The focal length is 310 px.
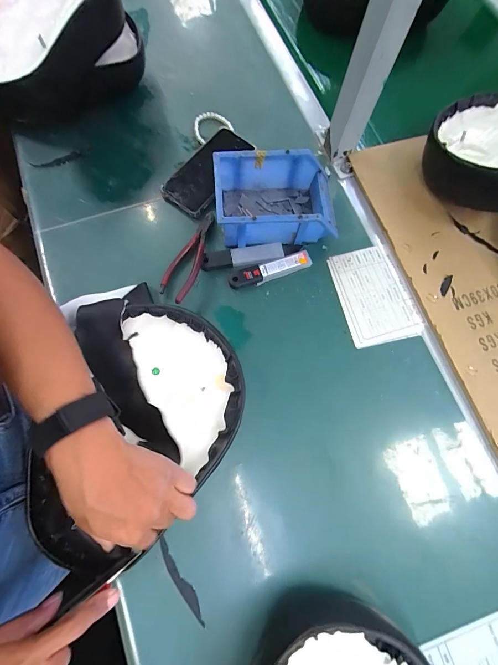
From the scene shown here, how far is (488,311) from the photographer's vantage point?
0.47 m

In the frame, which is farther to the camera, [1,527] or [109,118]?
[109,118]

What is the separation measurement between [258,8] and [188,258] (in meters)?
0.59

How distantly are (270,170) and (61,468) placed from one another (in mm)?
460

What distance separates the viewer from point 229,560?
0.38 m

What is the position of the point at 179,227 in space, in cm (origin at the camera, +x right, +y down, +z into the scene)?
(-11.4, -17.1, 51.0)

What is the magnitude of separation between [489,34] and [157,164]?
3.136 ft

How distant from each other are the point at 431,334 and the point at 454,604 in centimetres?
33.5

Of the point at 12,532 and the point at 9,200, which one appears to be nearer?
the point at 12,532

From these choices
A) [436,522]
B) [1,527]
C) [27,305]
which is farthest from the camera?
[436,522]

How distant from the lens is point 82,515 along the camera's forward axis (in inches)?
9.57

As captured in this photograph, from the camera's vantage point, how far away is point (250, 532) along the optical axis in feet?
1.27

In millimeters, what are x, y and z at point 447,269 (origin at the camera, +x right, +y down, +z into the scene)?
(307, -98, 483)

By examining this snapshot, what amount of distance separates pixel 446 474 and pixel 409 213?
391 millimetres

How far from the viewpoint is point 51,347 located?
10.37 inches

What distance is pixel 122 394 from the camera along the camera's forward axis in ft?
1.13

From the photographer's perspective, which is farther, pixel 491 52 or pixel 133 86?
pixel 491 52

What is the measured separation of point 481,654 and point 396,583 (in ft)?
0.37

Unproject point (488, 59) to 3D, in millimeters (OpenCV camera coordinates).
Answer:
(664, -758, 867)

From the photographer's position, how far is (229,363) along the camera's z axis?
38.4 cm

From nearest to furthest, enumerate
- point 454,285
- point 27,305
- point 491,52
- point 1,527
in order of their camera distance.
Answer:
1. point 27,305
2. point 1,527
3. point 454,285
4. point 491,52

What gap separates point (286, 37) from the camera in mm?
642

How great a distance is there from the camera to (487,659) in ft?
1.18
